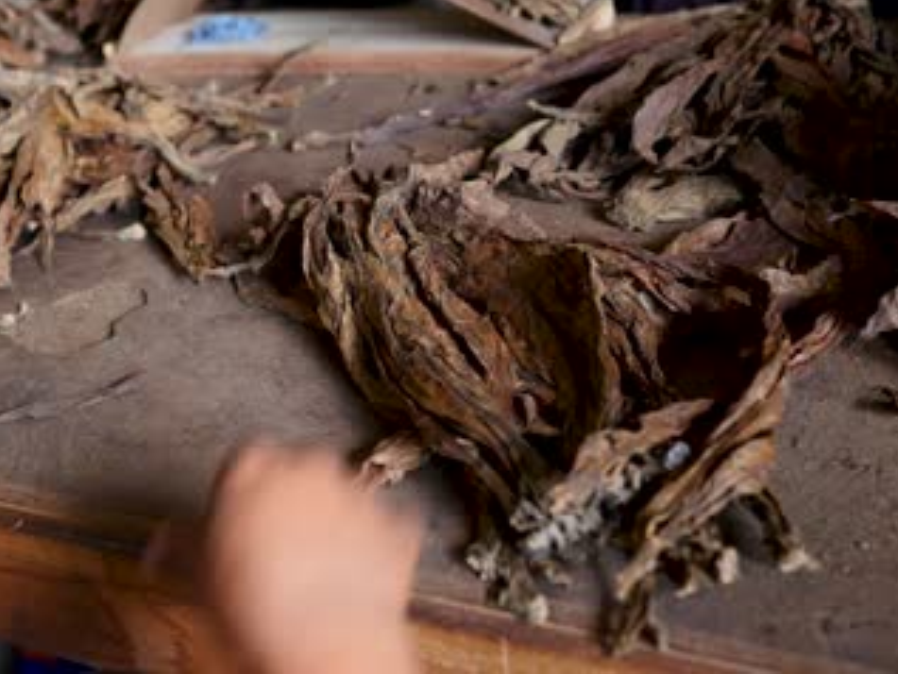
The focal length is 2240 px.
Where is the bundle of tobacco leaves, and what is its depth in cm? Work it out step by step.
Pixel: (562, 378)
Edges: (301, 208), (805, 559)
Apparent span = √((805 − 301)² + (559 − 208)²) = 614 px
Physical span ≈ 32.0 cm
Distance = focal length × physical span / apparent span = 2240 × 32.0 / 614 = 116.7 cm
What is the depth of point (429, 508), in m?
1.110
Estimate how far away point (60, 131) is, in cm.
146.9
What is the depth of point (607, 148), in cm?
140.0
